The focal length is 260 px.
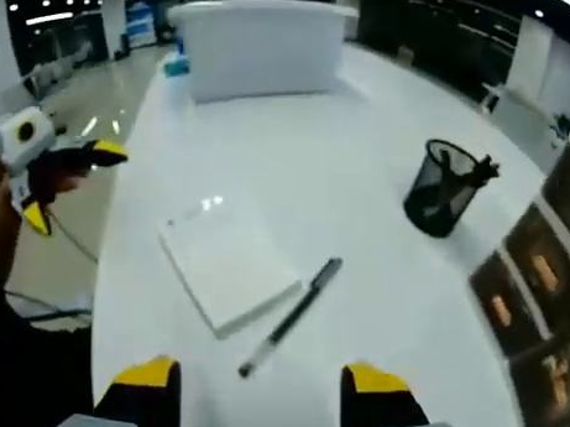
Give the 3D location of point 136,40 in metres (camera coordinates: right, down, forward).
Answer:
(-3.376, -4.326, 4.530)

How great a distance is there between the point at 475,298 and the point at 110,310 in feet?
1.411

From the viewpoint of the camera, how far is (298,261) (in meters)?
0.286

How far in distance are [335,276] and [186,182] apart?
0.266 meters

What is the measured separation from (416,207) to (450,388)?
0.237 m

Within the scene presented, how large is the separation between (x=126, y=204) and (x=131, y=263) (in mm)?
122

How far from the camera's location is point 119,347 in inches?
7.39

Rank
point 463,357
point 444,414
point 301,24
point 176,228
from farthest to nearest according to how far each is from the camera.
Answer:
point 301,24, point 176,228, point 463,357, point 444,414

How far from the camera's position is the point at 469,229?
1.180ft

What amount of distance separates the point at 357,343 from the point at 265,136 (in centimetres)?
43.1

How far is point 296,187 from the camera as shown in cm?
39.4

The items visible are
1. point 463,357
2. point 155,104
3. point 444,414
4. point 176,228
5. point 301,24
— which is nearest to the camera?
point 444,414

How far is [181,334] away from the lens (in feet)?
0.685

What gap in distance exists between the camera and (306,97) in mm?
764

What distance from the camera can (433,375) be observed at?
0.188 metres

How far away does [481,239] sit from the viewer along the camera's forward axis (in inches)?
13.59

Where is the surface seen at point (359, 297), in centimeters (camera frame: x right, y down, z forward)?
(7.9, 8.6, 25.5)

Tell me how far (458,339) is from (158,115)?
80.0cm

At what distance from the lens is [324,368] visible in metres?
0.197

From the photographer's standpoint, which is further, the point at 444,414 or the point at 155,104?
the point at 155,104

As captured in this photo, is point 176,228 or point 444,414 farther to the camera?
point 176,228

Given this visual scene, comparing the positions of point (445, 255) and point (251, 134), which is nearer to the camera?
point (445, 255)

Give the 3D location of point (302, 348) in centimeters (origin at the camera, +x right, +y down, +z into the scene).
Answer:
(1.7, 11.9, 21.1)
